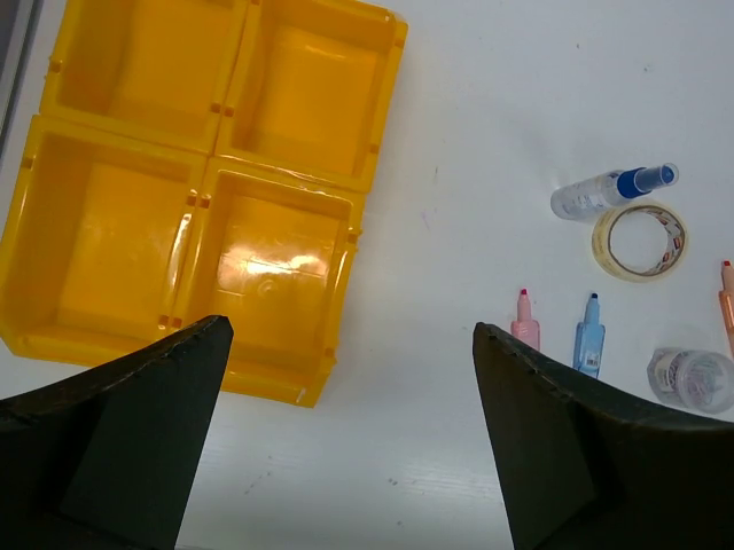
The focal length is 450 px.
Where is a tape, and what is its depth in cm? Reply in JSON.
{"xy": [671, 222], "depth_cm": 46.6}
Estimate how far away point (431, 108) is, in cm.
43.6
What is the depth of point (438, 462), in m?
0.432
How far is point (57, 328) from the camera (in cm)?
36.3
